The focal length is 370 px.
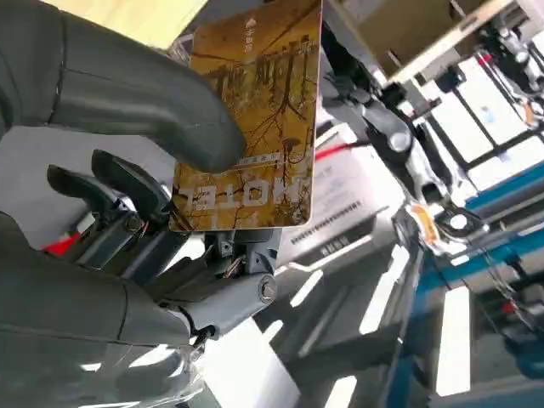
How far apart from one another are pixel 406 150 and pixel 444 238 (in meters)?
0.534

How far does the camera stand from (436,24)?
235.2 centimetres

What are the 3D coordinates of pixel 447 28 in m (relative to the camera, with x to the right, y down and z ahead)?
(1.065, -1.072, 2.327)

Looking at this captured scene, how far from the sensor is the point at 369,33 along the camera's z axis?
245.8 centimetres

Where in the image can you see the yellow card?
(255,119)

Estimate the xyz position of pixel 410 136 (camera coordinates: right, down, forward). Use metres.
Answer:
(0.594, -0.293, 1.645)

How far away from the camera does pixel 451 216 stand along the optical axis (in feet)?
6.198

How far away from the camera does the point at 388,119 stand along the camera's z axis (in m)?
1.657

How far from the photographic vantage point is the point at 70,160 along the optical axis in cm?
222.9

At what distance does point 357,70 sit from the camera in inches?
70.38

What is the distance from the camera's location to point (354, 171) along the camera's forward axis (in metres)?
5.584

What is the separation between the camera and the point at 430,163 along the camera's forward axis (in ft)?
5.550
